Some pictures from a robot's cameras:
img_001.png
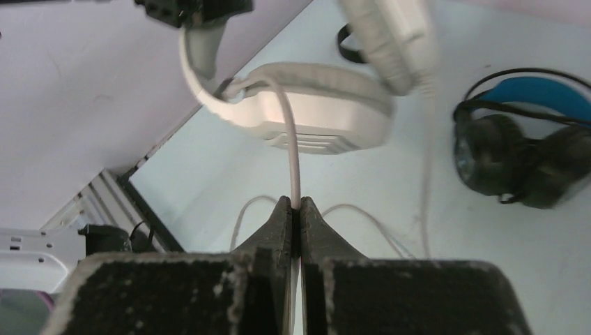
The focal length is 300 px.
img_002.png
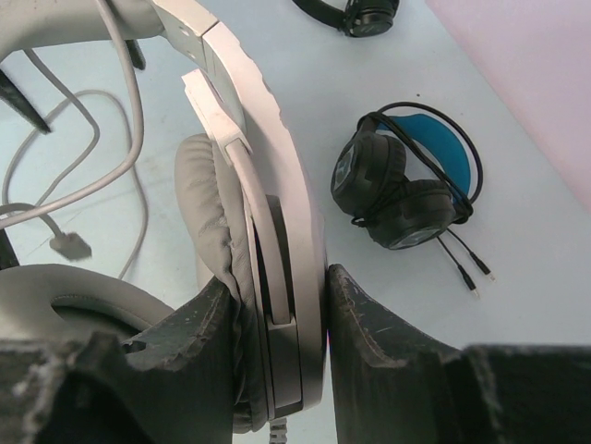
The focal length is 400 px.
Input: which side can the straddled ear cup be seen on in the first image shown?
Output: right
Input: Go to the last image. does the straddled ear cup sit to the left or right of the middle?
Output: right
